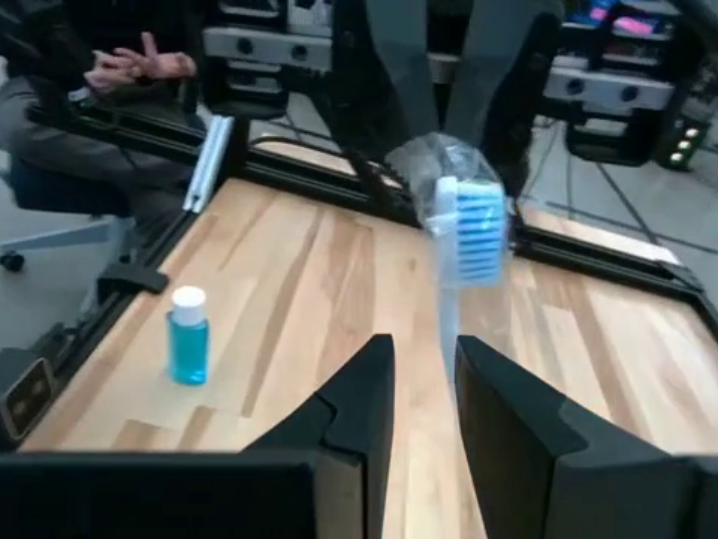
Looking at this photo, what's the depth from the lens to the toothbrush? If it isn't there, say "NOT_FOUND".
11.5 centimeters
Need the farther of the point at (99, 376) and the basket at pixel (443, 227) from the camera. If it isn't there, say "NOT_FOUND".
NOT_FOUND
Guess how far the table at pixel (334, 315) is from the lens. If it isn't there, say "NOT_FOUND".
52.7 centimeters
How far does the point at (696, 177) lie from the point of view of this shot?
478.5 centimeters
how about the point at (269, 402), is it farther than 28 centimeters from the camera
yep
